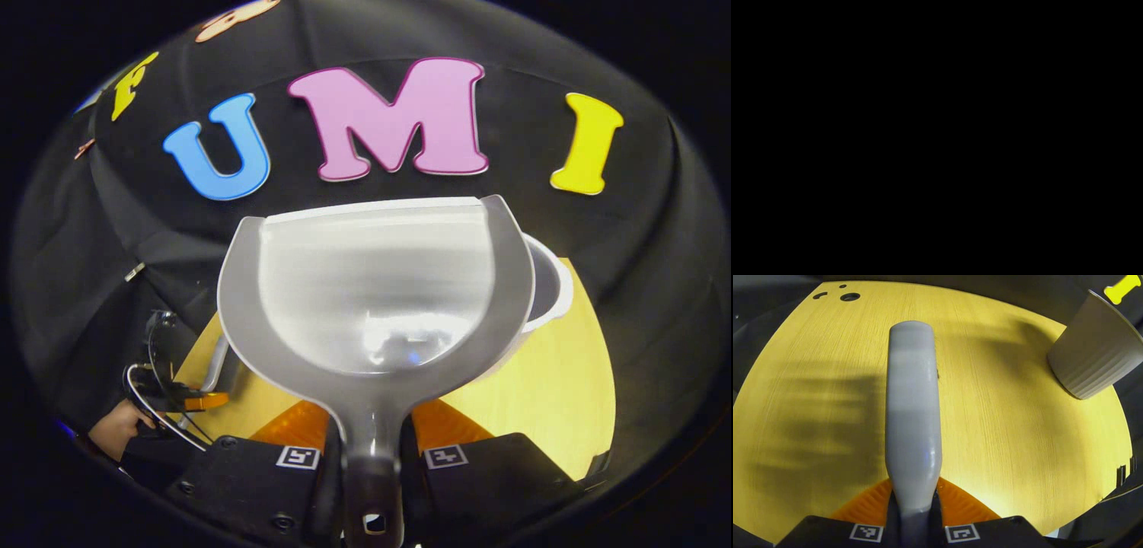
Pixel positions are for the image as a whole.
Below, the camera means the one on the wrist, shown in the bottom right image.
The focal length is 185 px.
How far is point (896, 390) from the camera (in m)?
0.106
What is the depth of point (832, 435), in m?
0.183
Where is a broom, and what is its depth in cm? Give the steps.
Pixel: (912, 409)
Opposite edges: (885, 460), (941, 460)
Size in the image = 941 − 885 = 56 px
Real size ≈ 3.1 cm
Depth = focal length × real size / size in the image = 185 × 3.1 / 56 = 10.2 cm
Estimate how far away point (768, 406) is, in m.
0.183
